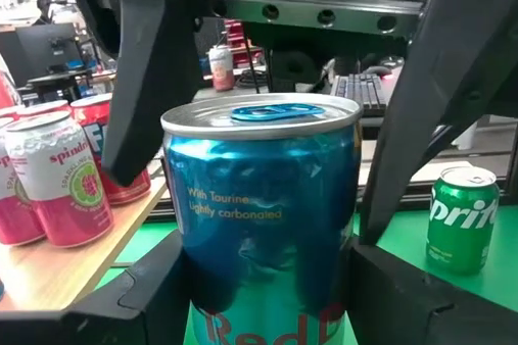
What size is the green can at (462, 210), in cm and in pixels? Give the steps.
Actual size ~ 13.1 cm
Endpoints: (452, 271), (470, 167)
Size in pixels = sqrt((470 - 452)**2 + (271 - 167)**2) = 106 px
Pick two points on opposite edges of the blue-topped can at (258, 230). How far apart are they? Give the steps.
Actual size ~ 4.2 cm
Endpoints: (181, 230), (350, 230)
Size in pixels = 350 - 181 = 169 px
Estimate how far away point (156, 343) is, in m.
0.067
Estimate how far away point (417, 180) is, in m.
0.616
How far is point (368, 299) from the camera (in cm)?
8.2
